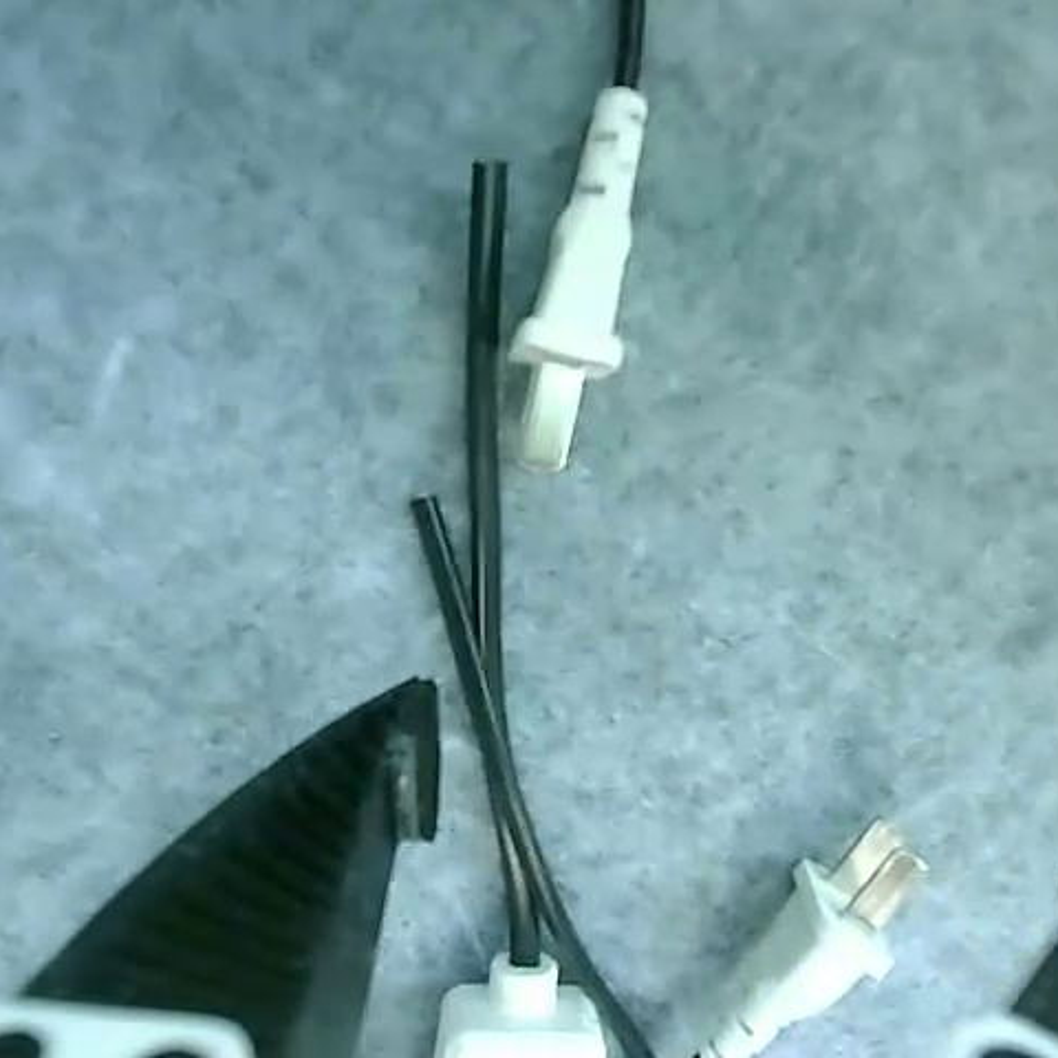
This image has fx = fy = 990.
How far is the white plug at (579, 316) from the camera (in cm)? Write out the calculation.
Physical size: about 5.2 cm
Edge pixels: (528, 463), (643, 134)
Apparent size = sqrt((643 - 528)^2 + (463 - 134)^2) = 349 px
Distance from the camera = focal length * physical size / apparent size = 990 * 5.2 / 349 = 14.8 cm
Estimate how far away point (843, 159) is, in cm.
16.2
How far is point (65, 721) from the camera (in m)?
0.16
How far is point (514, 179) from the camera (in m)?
0.15
